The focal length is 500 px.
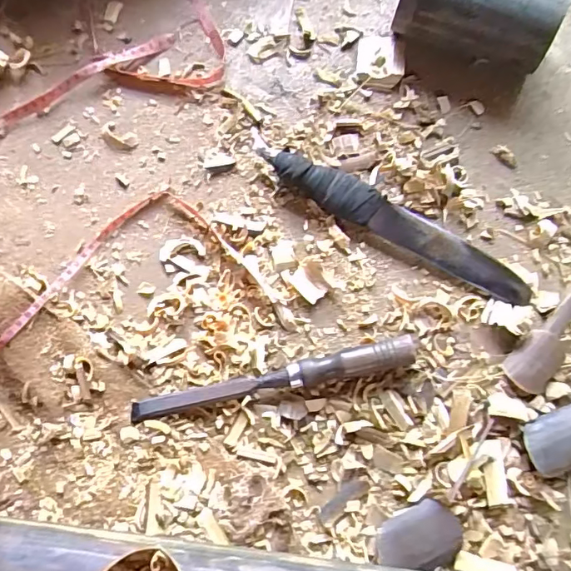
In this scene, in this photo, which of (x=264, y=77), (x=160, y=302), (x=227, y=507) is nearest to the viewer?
(x=227, y=507)

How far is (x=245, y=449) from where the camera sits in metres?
0.42

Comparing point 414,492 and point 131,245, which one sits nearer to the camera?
point 414,492

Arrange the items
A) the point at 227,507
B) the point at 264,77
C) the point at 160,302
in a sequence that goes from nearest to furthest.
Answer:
the point at 227,507, the point at 160,302, the point at 264,77

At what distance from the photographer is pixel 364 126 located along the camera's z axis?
0.48 m

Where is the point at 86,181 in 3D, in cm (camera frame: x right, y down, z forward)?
(-18.9, -9.9, 47.3)

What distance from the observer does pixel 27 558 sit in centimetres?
34.2

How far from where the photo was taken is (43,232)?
1.520ft

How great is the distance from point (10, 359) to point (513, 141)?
50.0 centimetres

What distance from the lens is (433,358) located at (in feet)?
1.43

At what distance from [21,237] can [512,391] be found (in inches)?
18.06

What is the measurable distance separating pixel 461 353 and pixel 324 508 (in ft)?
0.58

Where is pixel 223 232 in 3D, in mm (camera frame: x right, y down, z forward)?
(-57, -48, 457)

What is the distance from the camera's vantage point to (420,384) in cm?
42.4

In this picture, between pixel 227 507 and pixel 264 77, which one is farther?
pixel 264 77

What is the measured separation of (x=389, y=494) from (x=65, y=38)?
1.749 feet

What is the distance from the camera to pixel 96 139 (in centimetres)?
48.2

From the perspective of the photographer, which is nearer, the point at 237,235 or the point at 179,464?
the point at 179,464

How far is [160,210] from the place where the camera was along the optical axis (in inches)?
18.41

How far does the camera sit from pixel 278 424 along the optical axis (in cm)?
42.4

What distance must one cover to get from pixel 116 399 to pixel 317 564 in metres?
0.21

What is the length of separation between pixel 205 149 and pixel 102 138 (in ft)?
0.33

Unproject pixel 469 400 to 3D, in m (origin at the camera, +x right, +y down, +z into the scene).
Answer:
(0.156, 0.097, 0.421)
